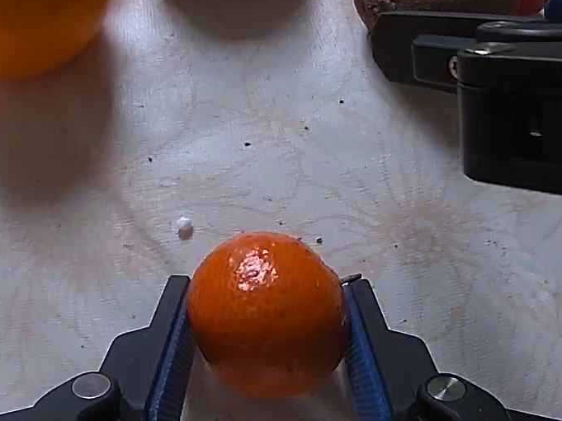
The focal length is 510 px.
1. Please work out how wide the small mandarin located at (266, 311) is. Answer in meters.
I'd estimate 0.031 meters.
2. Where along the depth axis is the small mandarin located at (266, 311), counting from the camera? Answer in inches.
That's 3.7 inches.
